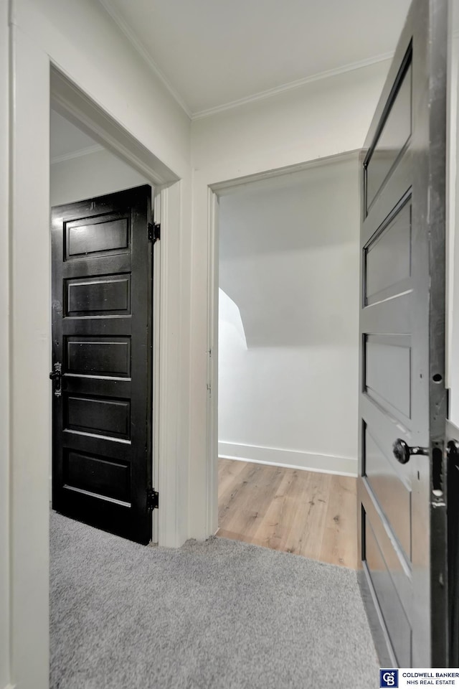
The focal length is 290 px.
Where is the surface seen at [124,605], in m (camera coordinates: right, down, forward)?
(-0.48, 1.18, 1.31)

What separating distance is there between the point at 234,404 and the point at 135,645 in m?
2.10

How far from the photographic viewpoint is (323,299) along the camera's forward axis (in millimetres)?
2686

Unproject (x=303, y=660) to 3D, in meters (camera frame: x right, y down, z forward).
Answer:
(0.28, 1.18, 1.08)

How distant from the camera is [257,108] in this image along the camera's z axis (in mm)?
1629

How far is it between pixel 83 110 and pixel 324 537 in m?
2.55

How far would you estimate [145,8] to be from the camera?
120 centimetres

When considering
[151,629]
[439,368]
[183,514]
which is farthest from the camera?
[183,514]

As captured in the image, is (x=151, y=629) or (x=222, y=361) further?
(x=222, y=361)

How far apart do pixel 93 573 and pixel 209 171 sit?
230cm

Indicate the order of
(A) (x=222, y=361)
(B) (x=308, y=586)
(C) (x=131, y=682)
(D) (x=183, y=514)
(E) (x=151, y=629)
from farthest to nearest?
(A) (x=222, y=361) > (D) (x=183, y=514) > (B) (x=308, y=586) > (E) (x=151, y=629) > (C) (x=131, y=682)

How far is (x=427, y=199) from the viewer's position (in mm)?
666

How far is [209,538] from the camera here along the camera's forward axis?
178cm

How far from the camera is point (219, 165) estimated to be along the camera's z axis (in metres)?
1.71

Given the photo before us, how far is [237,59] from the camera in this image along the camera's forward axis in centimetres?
141

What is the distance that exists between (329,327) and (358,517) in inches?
64.9

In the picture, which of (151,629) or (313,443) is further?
(313,443)

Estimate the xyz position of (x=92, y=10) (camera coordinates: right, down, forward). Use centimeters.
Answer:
(-54, -132, 114)

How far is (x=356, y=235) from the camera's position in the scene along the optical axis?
8.16 ft

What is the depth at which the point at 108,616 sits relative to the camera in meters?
1.26

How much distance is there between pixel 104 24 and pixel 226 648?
254 centimetres

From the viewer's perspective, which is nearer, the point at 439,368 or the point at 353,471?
the point at 439,368

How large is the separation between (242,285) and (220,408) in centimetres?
136
